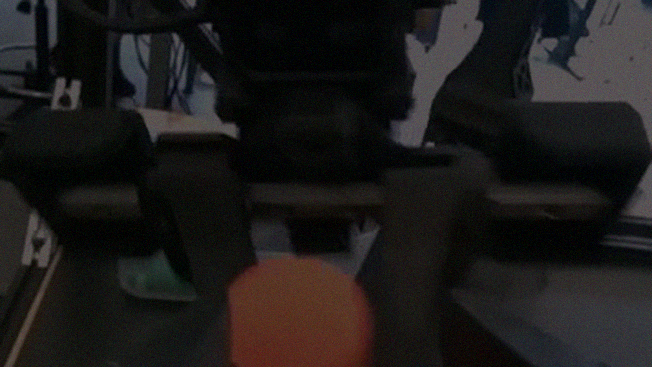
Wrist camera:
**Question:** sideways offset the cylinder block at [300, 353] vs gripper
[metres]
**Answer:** Left 0.009 m

